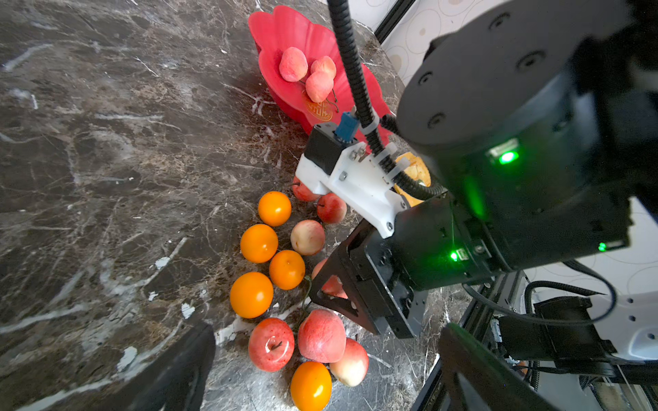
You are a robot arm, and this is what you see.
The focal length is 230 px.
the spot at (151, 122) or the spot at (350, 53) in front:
the spot at (350, 53)
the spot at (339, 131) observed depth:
172 millimeters
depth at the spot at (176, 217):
195 millimeters
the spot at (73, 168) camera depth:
169 millimeters
